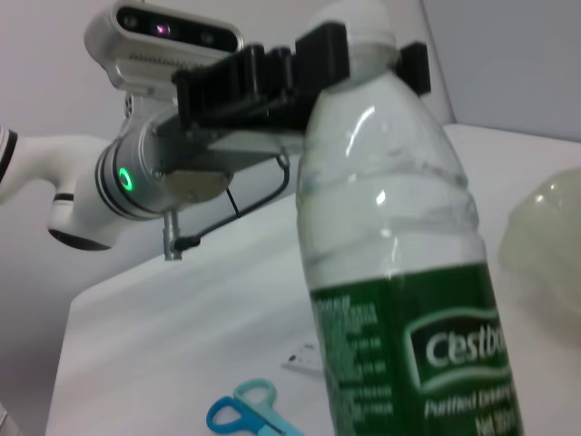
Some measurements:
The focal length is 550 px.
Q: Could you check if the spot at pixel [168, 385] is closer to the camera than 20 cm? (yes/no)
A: no
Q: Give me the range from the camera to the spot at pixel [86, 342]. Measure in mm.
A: 585 mm
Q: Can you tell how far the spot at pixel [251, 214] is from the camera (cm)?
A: 77.9 cm
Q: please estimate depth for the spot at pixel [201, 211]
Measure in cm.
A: 80.5 cm
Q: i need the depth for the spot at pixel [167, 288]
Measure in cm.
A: 64.4 cm
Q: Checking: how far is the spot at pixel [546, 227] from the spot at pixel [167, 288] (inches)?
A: 16.5 in
